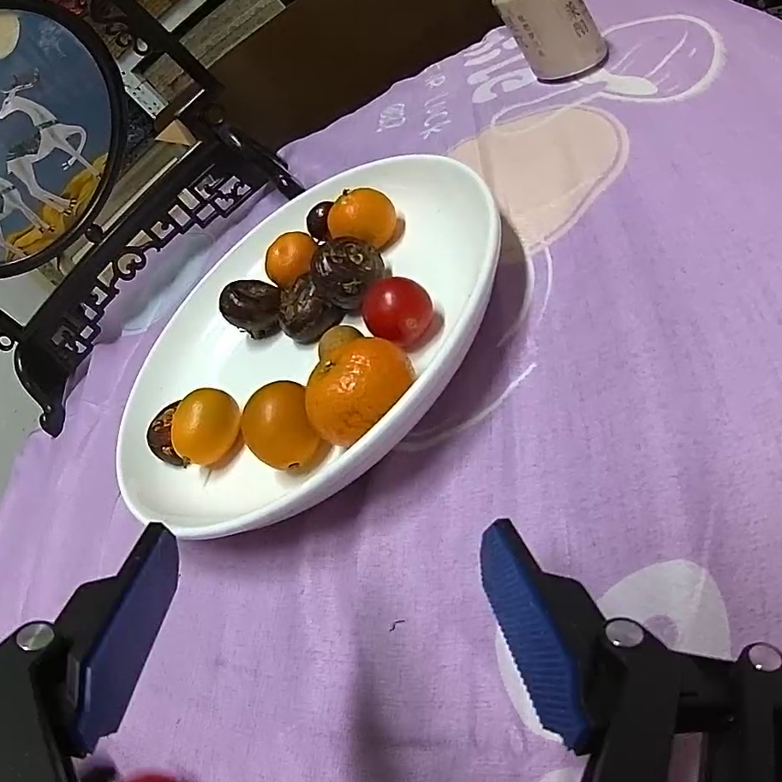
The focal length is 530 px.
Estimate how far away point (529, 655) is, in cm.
8.5
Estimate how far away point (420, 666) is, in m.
0.152
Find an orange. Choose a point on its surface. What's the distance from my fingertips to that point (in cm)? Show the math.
Where the fingertips would meet: pixel (338, 539), depth ≈ 12.9 cm
Orange: pixel (351, 389), depth ≈ 19.2 cm
Ahead = object depth − fingertip depth = 19.2 − 12.9 = 6.3 cm
Right of the fingertips ≈ 0.5 cm
Down from the fingertips ≈ -3.8 cm
Distance = √(ahead² + right² + down²) = √(6.3² + 0.5² + (-3.8)²) = 7.4 cm
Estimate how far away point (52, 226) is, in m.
0.483
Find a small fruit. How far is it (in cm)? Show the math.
Pixel: (204, 432)
Edge pixels: (202, 464), (207, 388)
Apparent size = √((207 − 202)² + (464 − 388)²) = 76 px
Physical size ≈ 3.9 cm
Distance = focal length × physical size / apparent size = 530 × 3.9 / 76 = 27.2 cm
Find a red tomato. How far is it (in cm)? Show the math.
Pixel: (399, 312)
Edge pixels: (365, 296), (431, 323)
Apparent size = √((431 − 365)² + (323 − 296)²) = 71 px
Physical size ≈ 3.1 cm
Distance = focal length × physical size / apparent size = 530 × 3.1 / 71 = 23.1 cm
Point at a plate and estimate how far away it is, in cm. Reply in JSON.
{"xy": [447, 246], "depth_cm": 26.2}
